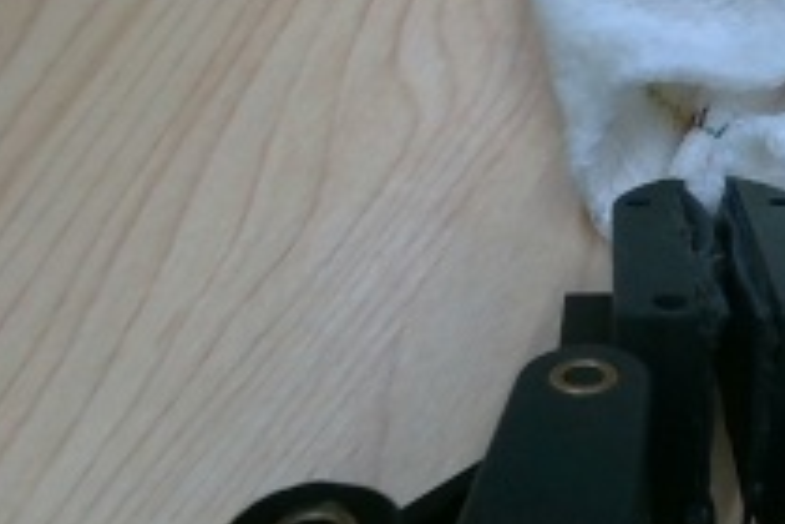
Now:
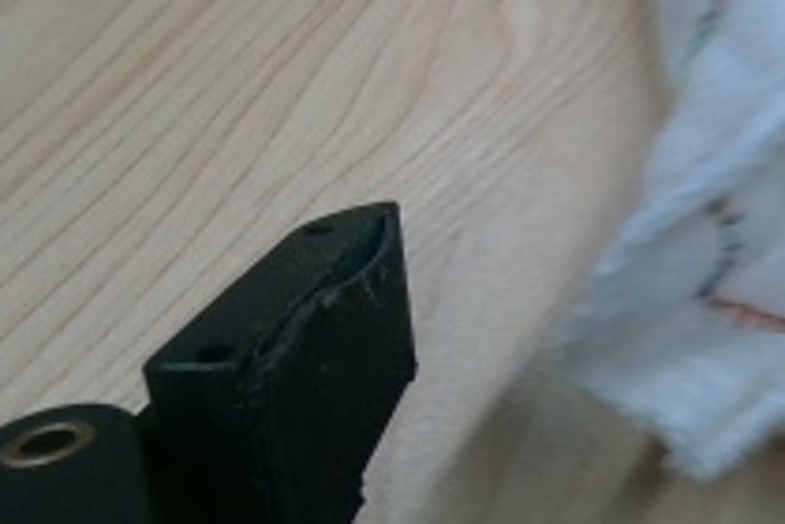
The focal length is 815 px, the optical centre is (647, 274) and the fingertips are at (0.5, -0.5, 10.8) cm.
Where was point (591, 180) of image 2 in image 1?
[538, 247]
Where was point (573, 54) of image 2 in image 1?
[489, 106]
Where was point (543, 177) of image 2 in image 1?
[483, 254]
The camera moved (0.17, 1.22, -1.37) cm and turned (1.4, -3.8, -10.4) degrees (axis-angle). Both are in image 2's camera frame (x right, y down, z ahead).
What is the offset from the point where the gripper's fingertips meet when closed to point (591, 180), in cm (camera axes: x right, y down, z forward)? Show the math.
Match in image 1: (538, 247)
Lens distortion: small
With the camera's turn undone = (538, 247) rotated by (-1.4, 3.8, 10.4) degrees = (597, 253)
Parallax in y = 253 - 180 = 73 px
Pixels from centre = 253 - 274 = -21 px
Depth = (focal length * move down - pixels from centre * move ahead) / parallax = (815 * 1.22 - (-21) * (-1.37)) / 73 = (994.3 - 28.77) / 73 = 965.53 / 73 = 13.2 cm
Right of the camera = (x - centre x) * depth / focal length = (591 - 647) * 13.2 / 815 = -0.9 cm
Down from the camera = (y - centre y) * depth / focal length = (180 - 274) * 13.2 / 815 = -1.5 cm
Offset = (right, down, depth) - fingertips = (-0.9, -1.5, 13.2) - (0.5, -0.5, 10.8) = (-1.4, -1.0, 2.4) cm
If I closed now, would that point be between the fingertips? no
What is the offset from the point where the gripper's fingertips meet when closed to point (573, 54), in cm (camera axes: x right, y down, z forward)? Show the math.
Match in image 1: (489, 106)
Lens distortion: small
With the camera's turn undone = (489, 106) rotated by (-1.4, 3.8, 10.4) degrees = (575, 108)
Parallax in y = 108 - 54 = 54 px
Pixels from centre = 108 - 274 = -166 px
Depth = (focal length * move down - pixels from centre * move ahead) / parallax = (815 * 1.22 - (-166) * (-1.37)) / 54 = (994.3 - 227.42) / 54 = 766.88 / 54 = 14.2 cm
Right of the camera = (x - centre x) * depth / focal length = (573 - 647) * 14.2 / 815 = -1.3 cm
Down from the camera = (y - centre y) * depth / focal length = (54 - 274) * 14.2 / 815 = -3.8 cm
Offset = (right, down, depth) - fingertips = (-1.3, -3.8, 14.2) - (0.5, -0.5, 10.8) = (-1.8, -3.3, 3.4) cm
If I closed now, would that point be between the fingertips? no
